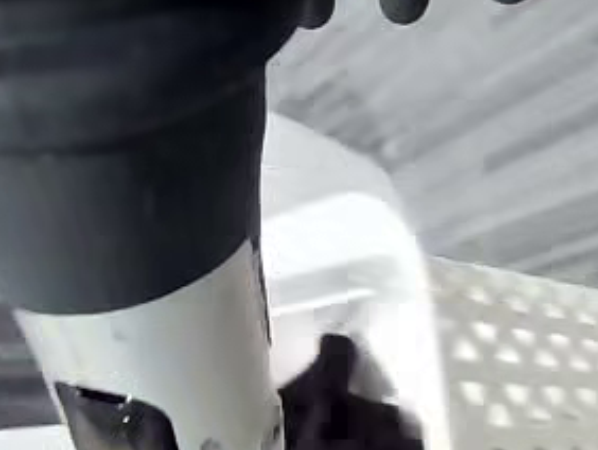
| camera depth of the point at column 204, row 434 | 8.8 centimeters |
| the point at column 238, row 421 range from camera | 9.1 centimeters |
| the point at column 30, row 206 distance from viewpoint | 6.8 centimeters |
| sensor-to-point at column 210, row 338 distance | 8.4 centimeters |
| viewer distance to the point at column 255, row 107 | 7.1 centimeters |
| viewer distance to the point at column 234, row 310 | 8.5 centimeters |
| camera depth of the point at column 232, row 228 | 7.6 centimeters |
